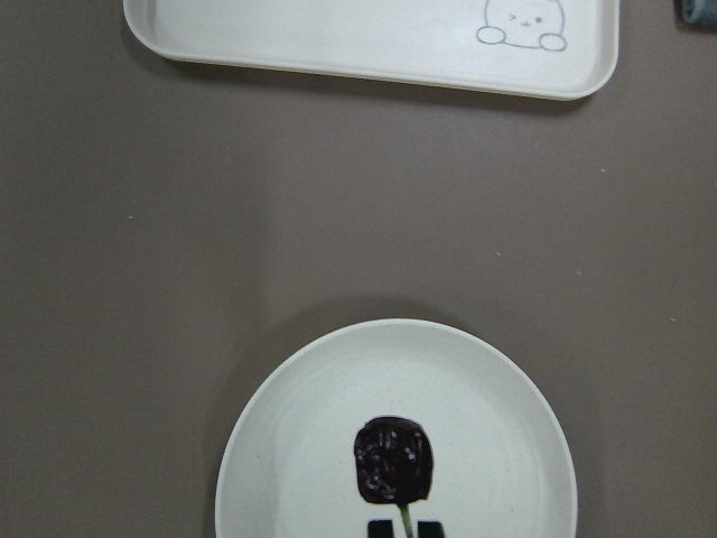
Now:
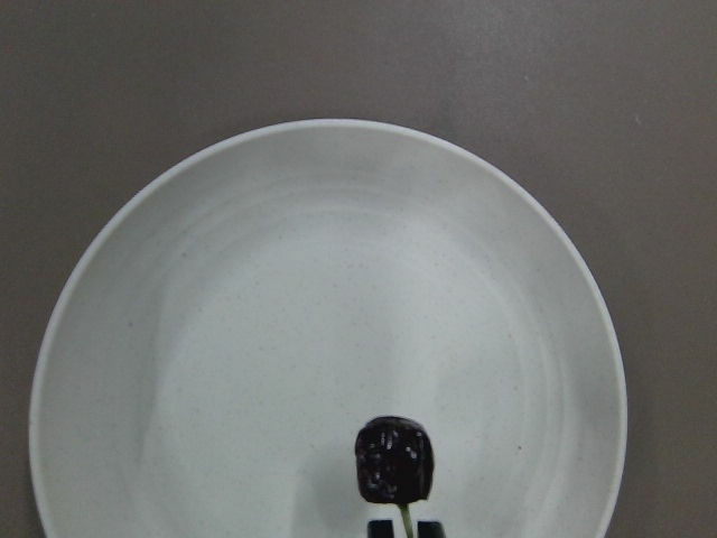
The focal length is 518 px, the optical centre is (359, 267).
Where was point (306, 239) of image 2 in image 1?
[360, 386]
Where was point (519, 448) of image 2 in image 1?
[512, 510]
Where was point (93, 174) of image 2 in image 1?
[219, 357]
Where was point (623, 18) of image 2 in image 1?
[564, 199]
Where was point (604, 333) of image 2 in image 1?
[559, 438]
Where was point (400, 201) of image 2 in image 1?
[420, 355]
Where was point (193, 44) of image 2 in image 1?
[273, 261]
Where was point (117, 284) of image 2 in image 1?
[250, 437]
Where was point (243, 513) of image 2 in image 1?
out of view
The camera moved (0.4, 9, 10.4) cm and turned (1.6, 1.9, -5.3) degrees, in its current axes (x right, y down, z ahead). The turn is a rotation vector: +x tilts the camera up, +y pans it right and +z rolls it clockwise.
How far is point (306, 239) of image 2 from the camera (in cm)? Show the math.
Same point in image 1: (360, 386)
Lens distortion: small
Without the rotation = (360, 386) rotated by (-1.6, -1.9, 5.3) degrees = (331, 400)
Shift in y = 400 − 239 = 161 px
Pixels from centre = 400 − 267 = 133 px
Depth = (focal length × move down − pixels from centre × move ahead) / shift = (518 × 9 − 133 × 10.4) / 161 = (4662 − 1383.2) / 161 = 3278.8 / 161 = 20.4 cm
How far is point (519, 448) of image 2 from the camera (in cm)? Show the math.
Same point in image 1: (512, 510)
Lens distortion: small
Without the rotation = (512, 510) rotated by (-1.6, -1.9, 5.3) degrees = (472, 538)
Shift in y = 538 − 448 = 90 px
Pixels from centre = 538 − 267 = 271 px
Depth = (focal length × move down − pixels from centre × move ahead) / shift = (518 × 9 − 271 × 10.4) / 90 = (4662 − 2818.4) / 90 = 1843.6 / 90 = 20.5 cm
